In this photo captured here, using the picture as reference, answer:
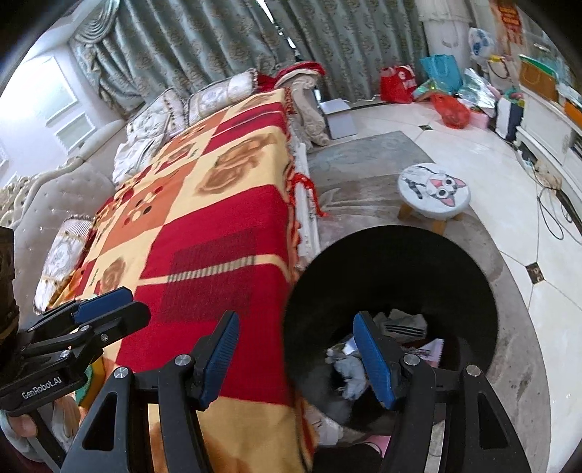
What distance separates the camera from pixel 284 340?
19.1cm

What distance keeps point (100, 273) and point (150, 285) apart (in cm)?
28.6

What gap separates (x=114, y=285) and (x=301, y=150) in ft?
3.107

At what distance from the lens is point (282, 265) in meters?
0.242

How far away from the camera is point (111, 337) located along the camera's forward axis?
0.324 feet

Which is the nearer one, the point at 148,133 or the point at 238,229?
the point at 238,229

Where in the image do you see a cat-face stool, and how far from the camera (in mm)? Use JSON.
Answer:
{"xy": [433, 189], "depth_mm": 608}

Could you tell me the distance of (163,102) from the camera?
1.375 meters

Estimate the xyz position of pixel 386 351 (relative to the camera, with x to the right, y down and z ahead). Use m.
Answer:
(0.039, 0.038, 0.081)

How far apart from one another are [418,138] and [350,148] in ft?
1.459

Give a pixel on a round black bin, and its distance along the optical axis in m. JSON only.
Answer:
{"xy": [393, 266], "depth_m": 0.258}

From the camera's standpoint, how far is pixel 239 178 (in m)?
0.361

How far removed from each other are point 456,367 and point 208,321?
28.5 centimetres

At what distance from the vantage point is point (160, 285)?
27.5 centimetres

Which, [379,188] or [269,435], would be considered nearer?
[269,435]

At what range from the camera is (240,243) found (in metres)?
0.263

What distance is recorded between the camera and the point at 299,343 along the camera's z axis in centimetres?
22.6

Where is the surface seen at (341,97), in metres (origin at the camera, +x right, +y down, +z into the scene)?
(0.454, -1.495, 1.654)

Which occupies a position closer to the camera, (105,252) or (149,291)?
(149,291)
